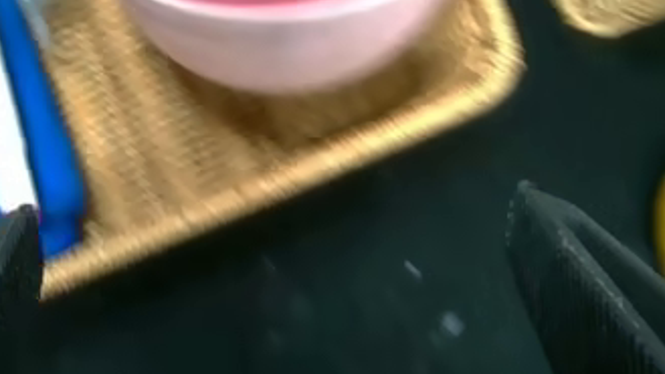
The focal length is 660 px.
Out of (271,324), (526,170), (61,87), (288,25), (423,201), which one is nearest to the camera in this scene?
(288,25)

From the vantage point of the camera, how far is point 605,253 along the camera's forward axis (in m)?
0.106

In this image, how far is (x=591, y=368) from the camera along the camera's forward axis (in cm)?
10.0

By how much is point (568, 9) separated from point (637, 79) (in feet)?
0.195

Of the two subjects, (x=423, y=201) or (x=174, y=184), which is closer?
(x=174, y=184)

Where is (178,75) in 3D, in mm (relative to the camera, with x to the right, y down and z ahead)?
(-72, -52, 304)

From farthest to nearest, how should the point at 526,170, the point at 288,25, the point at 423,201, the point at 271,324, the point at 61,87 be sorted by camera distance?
the point at 526,170 > the point at 423,201 > the point at 271,324 > the point at 61,87 > the point at 288,25

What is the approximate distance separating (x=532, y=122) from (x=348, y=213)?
120mm

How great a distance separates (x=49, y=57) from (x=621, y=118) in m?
0.313

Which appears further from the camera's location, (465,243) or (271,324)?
(465,243)

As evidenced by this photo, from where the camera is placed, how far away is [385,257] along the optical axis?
337mm

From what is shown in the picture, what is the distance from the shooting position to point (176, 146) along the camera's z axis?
299mm

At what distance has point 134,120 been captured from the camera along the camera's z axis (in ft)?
0.963

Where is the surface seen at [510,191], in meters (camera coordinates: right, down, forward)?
(0.092, 0.003, 0.370)

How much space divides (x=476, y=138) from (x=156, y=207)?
0.176 meters

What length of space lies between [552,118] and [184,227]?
23.5 cm

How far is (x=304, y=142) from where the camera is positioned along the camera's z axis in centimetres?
32.3

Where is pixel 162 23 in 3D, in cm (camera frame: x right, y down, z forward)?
(-5.9, -5.7, 22.5)

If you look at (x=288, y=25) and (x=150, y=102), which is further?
(x=150, y=102)

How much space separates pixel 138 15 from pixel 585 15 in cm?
26.8

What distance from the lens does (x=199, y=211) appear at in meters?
0.240

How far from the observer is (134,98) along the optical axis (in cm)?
29.5

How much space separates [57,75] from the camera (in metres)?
0.283
